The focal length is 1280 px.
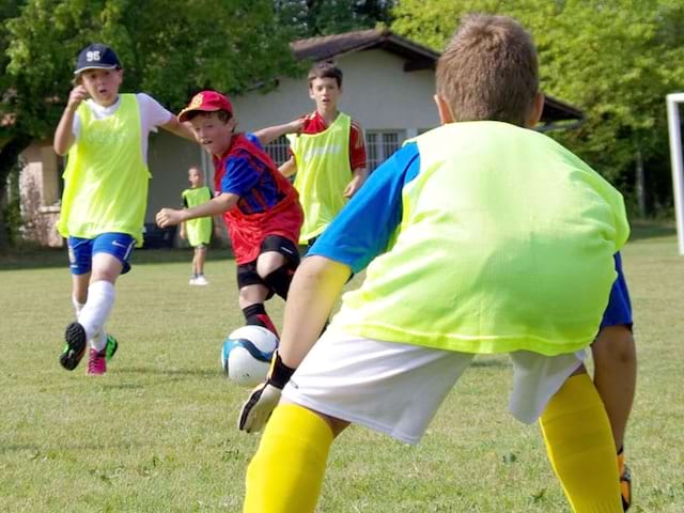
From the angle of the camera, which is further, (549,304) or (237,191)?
(237,191)

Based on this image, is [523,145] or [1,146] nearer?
[523,145]

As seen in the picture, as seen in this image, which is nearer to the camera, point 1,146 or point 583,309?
point 583,309

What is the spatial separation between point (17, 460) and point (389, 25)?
169 feet

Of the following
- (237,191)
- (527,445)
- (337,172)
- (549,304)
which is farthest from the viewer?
(337,172)

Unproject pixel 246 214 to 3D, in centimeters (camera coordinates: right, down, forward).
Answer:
(-57, -25, 766)

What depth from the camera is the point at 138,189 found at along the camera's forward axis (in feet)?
29.0

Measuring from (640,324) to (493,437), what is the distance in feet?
18.9

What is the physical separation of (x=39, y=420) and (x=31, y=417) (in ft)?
0.42

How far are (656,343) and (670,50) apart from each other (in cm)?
3503

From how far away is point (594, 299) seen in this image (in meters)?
3.18

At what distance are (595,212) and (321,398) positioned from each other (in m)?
0.83

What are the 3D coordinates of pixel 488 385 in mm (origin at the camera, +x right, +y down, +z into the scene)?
(911, 799, 7941)

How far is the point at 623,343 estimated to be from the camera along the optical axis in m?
3.88

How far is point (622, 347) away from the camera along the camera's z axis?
3881 mm

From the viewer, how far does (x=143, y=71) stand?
31.3m

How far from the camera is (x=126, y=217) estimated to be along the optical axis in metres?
8.70

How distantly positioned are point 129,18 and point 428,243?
29.0 meters

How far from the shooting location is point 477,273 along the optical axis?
10.0 feet

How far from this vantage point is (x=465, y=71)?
3211mm

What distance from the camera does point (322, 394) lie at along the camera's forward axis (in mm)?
3158

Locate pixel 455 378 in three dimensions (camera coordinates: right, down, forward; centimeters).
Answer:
(28, 30, 318)

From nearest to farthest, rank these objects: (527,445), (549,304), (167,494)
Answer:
(549,304) → (167,494) → (527,445)
